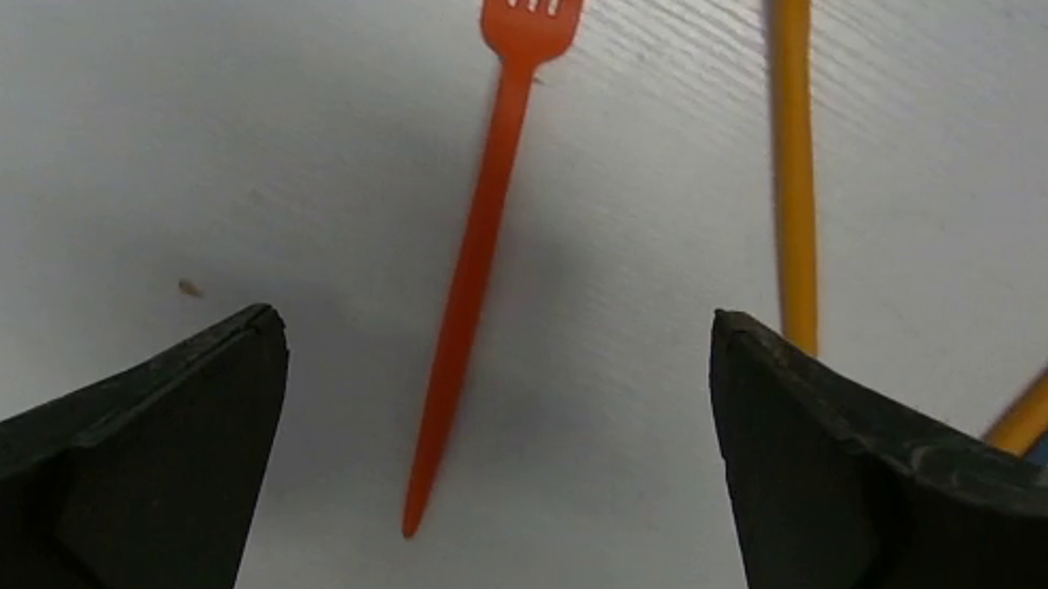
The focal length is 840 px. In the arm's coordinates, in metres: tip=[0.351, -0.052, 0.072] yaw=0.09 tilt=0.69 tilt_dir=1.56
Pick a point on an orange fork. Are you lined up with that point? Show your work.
Orange fork: at (792, 35)
Spot straight below the gripper: (484, 252)
Gap right in the picture ≈ 0.073 m
Gap up in the picture ≈ 0.053 m
Picture right, in the arm's axes = (cos(yaw), sin(yaw)) = (cos(0.09), sin(0.09)) = (0.996, 0.090)
Picture up, in the arm's axes = (-sin(yaw), cos(yaw)) = (-0.090, 0.996)
Move = gap right · picture right + gap up · picture up = 0.073 · (0.996, 0.090) + 0.053 · (-0.090, 0.996) = (0.068, 0.059) m
Goal = tip + move = (0.351, -0.052) + (0.068, 0.059) = (0.419, 0.007) m
Length of the move = √(0.068² + 0.059²) = 0.090 m
Lined up (within 0.02 m)? 0.090 ≥ 0.02, so no
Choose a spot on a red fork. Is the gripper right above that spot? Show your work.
Red fork: at (500, 184)
Spot straight below the gripper: (484, 252)
Gap right in the picture ≈ 0.004 m
Gap up in the picture ≈ 0.017 m
Picture right, in the arm's axes = (cos(yaw), sin(yaw)) = (cos(0.09), sin(0.09)) = (0.996, 0.090)
Picture up, in the arm's axes = (-sin(yaw), cos(yaw)) = (-0.090, 0.996)
Move = gap right · picture right + gap up · picture up = 0.004 · (0.996, 0.090) + 0.017 · (-0.090, 0.996) = (0.002, 0.017) m
Goal = tip + move = (0.351, -0.052) + (0.002, 0.017) = (0.353, -0.035) m
Length of the move = √(0.002² + 0.017²) = 0.017 m
Lined up (within 0.02 m)? 0.017 < 0.02, so yes
